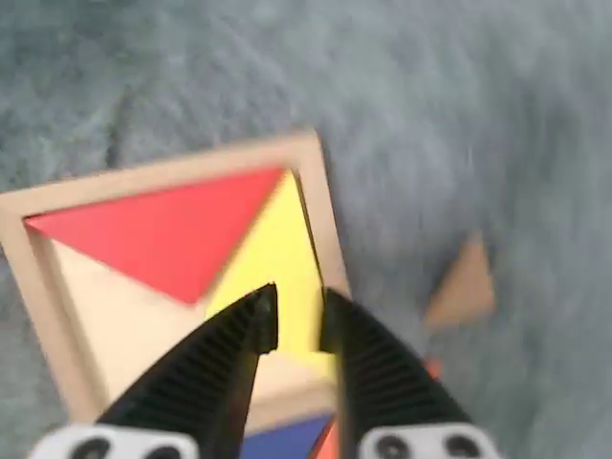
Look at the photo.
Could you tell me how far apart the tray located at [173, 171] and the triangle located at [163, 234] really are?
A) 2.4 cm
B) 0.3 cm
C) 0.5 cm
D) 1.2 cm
A) 2.4 cm

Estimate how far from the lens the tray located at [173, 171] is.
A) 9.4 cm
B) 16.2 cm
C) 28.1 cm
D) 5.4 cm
B) 16.2 cm

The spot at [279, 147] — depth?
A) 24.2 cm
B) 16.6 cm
B) 16.6 cm

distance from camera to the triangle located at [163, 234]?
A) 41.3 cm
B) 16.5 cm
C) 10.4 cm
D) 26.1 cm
B) 16.5 cm

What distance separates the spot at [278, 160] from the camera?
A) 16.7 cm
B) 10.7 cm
A) 16.7 cm

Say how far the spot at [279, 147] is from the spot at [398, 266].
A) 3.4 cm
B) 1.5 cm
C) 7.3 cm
C) 7.3 cm

